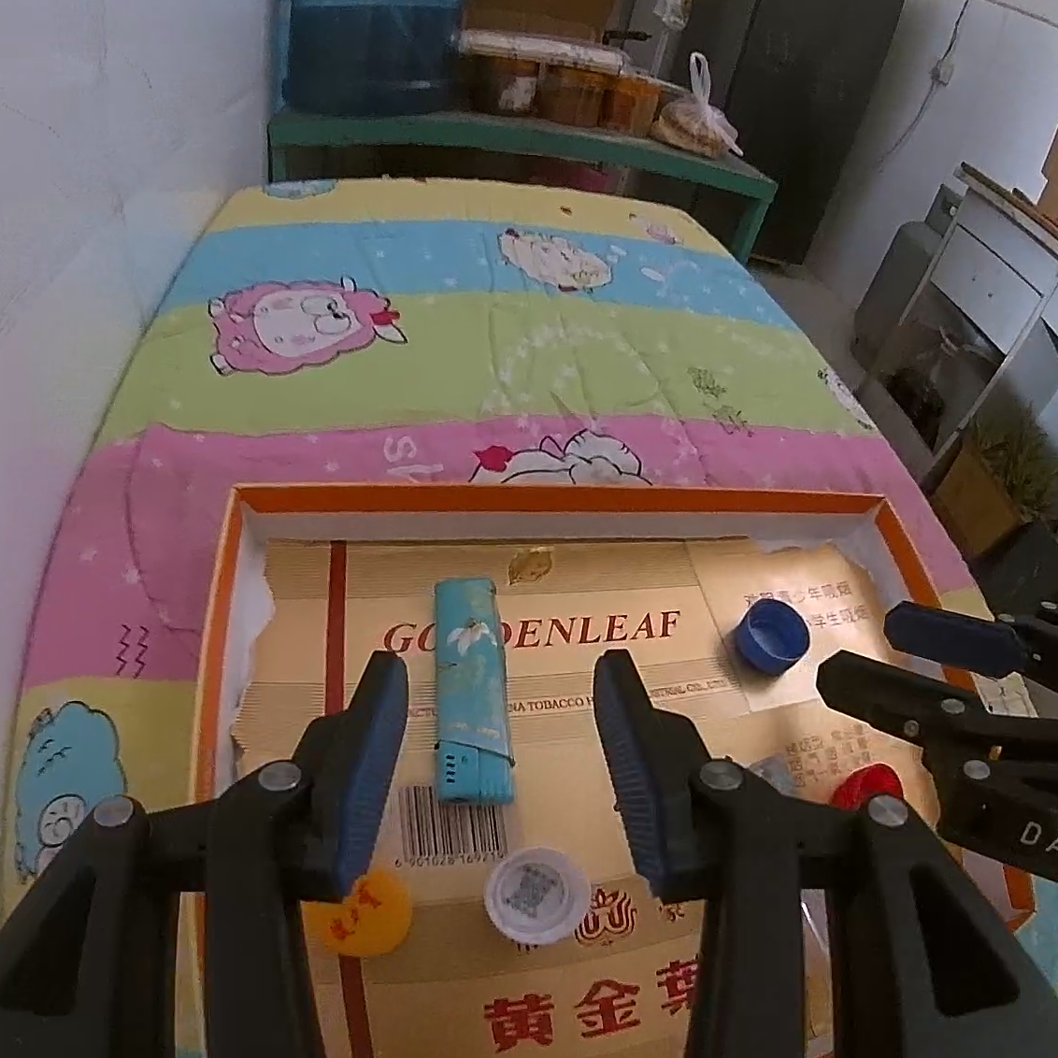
Q1. Compared with 1 centimetre, is the turquoise lighter narrower?
A1. No.

Q2. Going from the turquoise lighter near (471,693) to the orange-rimmed tray near (559,502), what are the camera-frame left/right, up/down and forward/back distances? Use cm. Roughly is fine. Positive means right and down and forward.
A2. [+3, -6, +5]

